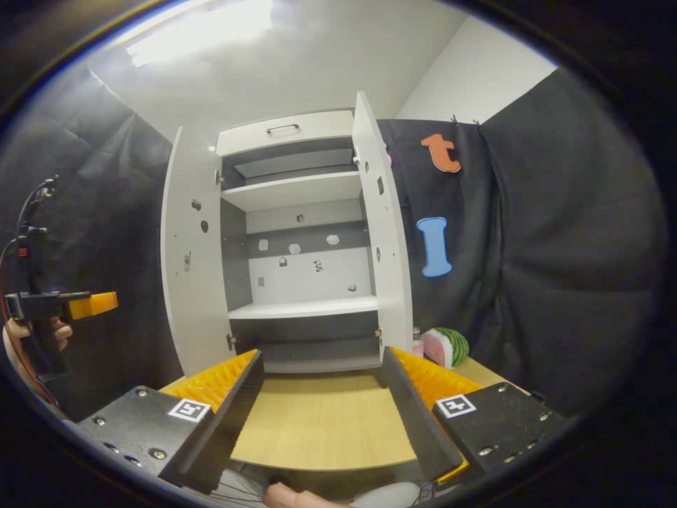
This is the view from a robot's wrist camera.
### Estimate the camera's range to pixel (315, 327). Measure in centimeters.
92.1 centimeters

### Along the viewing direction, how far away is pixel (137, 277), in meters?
0.591 meters

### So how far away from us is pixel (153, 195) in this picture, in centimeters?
67.6 centimeters

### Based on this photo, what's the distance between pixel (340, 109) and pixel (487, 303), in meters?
1.197 meters

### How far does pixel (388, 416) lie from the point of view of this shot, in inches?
17.5 inches

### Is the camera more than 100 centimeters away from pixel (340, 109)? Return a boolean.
False

